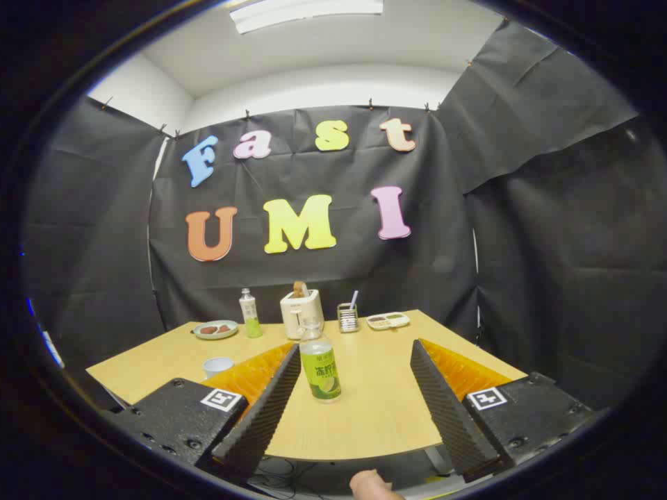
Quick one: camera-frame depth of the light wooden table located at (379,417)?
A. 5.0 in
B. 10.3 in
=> B.
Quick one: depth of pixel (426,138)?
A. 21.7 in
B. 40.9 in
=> B.
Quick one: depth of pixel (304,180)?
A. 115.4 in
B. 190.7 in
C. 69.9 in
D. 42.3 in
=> D.
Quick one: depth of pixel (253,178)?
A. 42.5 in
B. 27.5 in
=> A.
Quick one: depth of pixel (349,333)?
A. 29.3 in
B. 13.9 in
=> A.
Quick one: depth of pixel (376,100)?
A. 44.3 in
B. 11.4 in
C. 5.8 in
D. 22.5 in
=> A.
